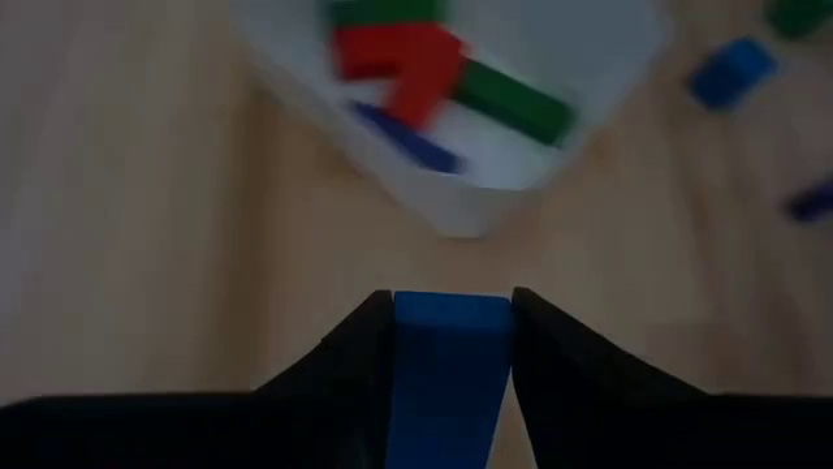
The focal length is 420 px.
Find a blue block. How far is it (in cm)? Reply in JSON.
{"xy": [742, 64], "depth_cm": 26.5}
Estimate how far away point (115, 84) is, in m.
0.254
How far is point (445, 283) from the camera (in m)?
0.229
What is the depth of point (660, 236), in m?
0.250
